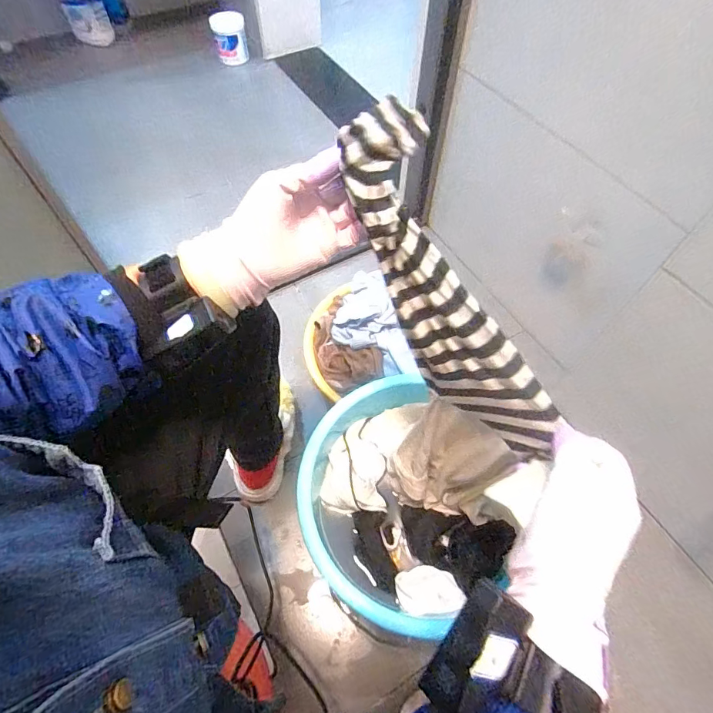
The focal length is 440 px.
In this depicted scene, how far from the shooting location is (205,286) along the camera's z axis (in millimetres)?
351

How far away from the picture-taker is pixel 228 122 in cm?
147.9

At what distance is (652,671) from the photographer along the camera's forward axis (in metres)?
0.758

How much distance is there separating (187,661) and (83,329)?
0.225 meters

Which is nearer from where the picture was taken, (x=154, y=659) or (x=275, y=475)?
(x=154, y=659)

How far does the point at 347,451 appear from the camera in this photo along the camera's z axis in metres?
0.614

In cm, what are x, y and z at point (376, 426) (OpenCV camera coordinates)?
(2.9, 10.4, 64.3)

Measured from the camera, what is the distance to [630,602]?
817 mm

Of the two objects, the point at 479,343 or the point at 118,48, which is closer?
the point at 479,343

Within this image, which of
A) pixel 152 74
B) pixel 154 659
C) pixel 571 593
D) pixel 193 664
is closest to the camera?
pixel 154 659

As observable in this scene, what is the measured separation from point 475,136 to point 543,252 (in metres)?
0.308

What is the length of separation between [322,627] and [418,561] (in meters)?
0.273

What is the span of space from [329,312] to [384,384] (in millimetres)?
306

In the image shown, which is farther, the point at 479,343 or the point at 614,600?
the point at 614,600

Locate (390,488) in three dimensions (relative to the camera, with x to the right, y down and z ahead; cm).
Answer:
(4.7, 18.2, 60.1)

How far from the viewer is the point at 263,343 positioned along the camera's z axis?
48.4 cm

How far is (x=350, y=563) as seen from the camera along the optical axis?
1.835 feet

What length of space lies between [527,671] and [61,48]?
2234mm

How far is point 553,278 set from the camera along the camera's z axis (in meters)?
0.856

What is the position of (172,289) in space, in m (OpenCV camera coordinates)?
(-0.145, -0.053, 0.342)

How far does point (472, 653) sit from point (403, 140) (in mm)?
311

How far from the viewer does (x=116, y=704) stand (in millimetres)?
178

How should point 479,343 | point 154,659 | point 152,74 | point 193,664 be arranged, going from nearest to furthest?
point 154,659
point 193,664
point 479,343
point 152,74
